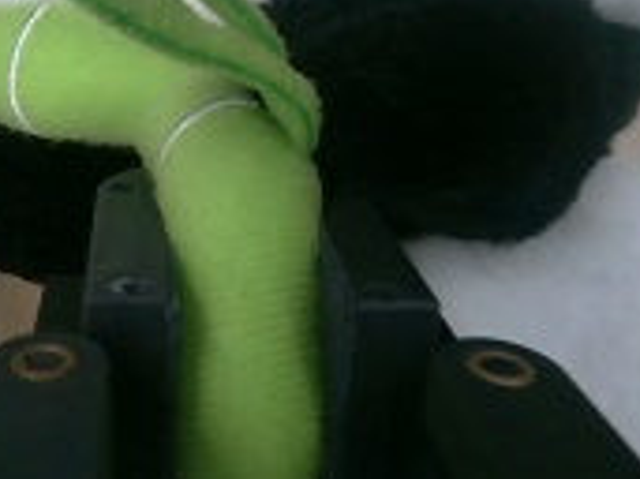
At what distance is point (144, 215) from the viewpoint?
0.304 ft

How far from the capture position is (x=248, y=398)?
0.08 m

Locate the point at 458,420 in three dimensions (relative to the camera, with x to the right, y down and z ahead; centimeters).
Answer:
(1.1, 1.4, 7.1)

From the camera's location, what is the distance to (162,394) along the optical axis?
7.8cm

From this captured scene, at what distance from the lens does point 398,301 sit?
79 mm

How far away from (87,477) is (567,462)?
3.5 centimetres

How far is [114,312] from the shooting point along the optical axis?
7.5 centimetres

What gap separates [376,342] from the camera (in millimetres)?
79

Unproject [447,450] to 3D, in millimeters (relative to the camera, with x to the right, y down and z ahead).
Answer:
(10, 17, 71)

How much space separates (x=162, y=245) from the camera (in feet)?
0.28

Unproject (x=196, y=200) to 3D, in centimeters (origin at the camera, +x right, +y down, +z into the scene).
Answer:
(-1.4, -0.4, 9.1)

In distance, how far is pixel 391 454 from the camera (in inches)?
3.30

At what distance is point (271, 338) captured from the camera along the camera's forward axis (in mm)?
86
